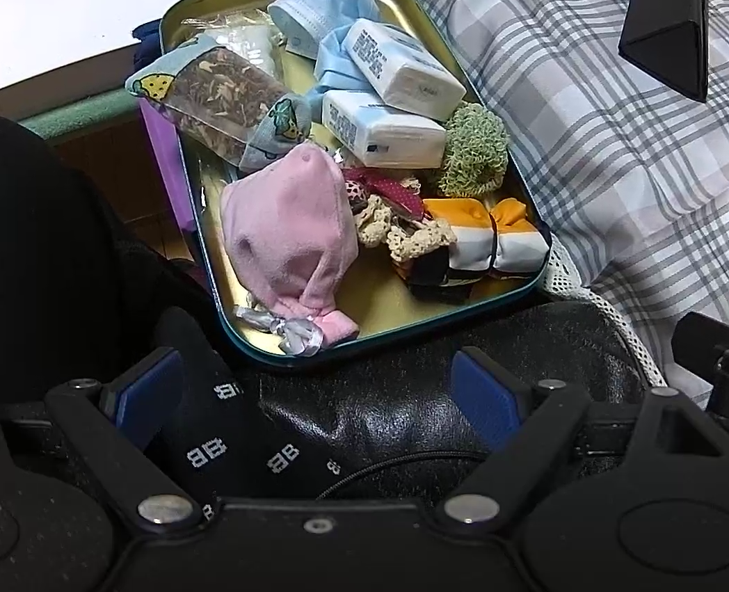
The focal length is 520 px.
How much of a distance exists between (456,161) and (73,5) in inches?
15.86

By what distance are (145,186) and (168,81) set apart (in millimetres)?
359

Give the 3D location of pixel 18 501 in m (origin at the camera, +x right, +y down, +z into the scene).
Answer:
(-0.046, 0.030, 0.055)

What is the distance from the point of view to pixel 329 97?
0.31m

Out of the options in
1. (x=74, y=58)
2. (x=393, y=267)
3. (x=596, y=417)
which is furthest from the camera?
(x=74, y=58)

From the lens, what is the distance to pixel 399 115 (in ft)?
0.92

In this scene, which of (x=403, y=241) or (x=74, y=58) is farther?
(x=74, y=58)

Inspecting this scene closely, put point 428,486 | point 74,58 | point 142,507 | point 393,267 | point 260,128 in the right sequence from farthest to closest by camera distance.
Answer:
1. point 74,58
2. point 393,267
3. point 260,128
4. point 428,486
5. point 142,507

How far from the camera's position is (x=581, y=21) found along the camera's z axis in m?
0.31

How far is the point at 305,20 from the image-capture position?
1.029 ft

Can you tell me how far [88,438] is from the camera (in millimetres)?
76

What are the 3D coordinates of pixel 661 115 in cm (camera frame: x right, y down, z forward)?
(20.0, -11.2, 28.8)

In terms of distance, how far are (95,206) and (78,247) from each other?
3.3 cm

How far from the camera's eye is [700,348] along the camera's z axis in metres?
0.13

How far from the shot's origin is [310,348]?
248mm

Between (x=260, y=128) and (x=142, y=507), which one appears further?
(x=260, y=128)

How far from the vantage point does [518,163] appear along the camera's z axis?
338mm

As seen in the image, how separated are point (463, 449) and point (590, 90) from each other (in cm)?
23.7

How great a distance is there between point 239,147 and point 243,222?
0.199 feet

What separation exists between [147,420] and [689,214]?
0.30 metres

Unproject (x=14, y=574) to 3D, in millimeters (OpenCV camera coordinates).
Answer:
(-39, 34, 43)

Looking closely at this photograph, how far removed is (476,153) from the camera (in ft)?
0.96

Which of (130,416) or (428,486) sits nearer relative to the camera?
(130,416)
